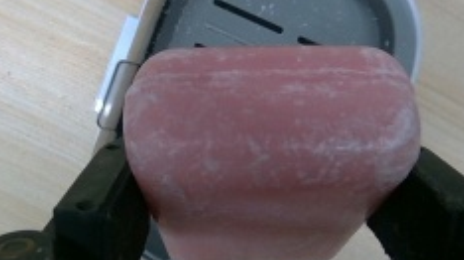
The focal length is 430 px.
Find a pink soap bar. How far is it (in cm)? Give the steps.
Pixel: (272, 130)
Endpoints: (130, 160), (417, 154)
Span in the image = √((417 - 130)² + (160 - 154)²) = 287 px
Physical span ≈ 5.2 cm
Depth = focal length × physical span / span in the image = 430 × 5.2 / 287 = 7.8 cm
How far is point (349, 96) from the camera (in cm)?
7.5
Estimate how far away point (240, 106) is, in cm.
7.5
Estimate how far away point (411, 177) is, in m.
0.083
